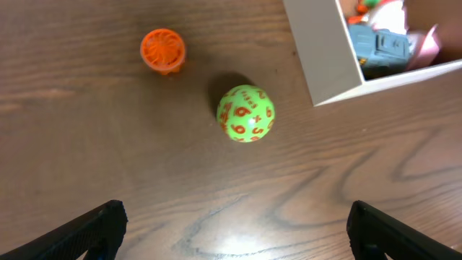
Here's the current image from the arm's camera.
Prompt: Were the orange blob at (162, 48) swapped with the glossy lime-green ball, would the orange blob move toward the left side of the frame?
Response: no

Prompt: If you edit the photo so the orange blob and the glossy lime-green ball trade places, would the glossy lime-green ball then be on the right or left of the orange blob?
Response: left

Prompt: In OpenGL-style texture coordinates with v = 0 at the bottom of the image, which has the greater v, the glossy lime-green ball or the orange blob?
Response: the orange blob

